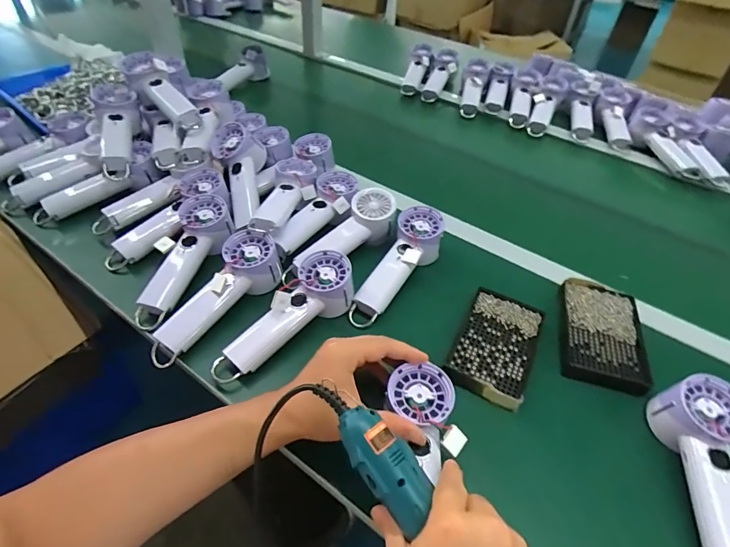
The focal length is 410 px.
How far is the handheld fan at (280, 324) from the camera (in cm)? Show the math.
Edges: (340, 252), (219, 384)
Actual size: about 20.7 cm
Apparent size = sqrt((340 - 219)^2 + (384 - 252)^2) = 179 px
Depth = focal length * actual size / apparent size = 410 * 20.7 / 179 = 47.4 cm
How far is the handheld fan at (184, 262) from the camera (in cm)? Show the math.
Edges: (223, 200), (135, 321)
Actual size: about 19.5 cm
Apparent size = sqrt((223 - 135)^2 + (321 - 200)^2) = 150 px
Depth = focal length * actual size / apparent size = 410 * 19.5 / 150 = 53.3 cm
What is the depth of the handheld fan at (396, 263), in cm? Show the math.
Edges: (430, 207), (363, 328)
Actual size: about 18.7 cm
Apparent size = sqrt((430 - 363)^2 + (328 - 207)^2) = 138 px
Depth = focal length * actual size / apparent size = 410 * 18.7 / 138 = 55.6 cm
